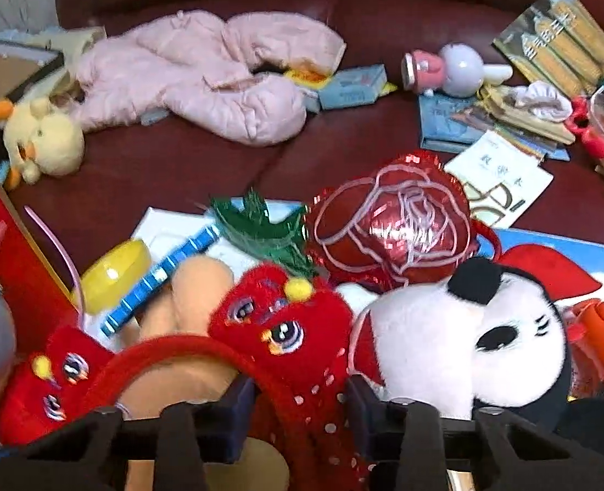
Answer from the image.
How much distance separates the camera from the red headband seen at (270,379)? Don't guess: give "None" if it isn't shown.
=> 15.9 cm
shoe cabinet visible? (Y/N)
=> N
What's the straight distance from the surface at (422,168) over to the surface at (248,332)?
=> 24.4 cm
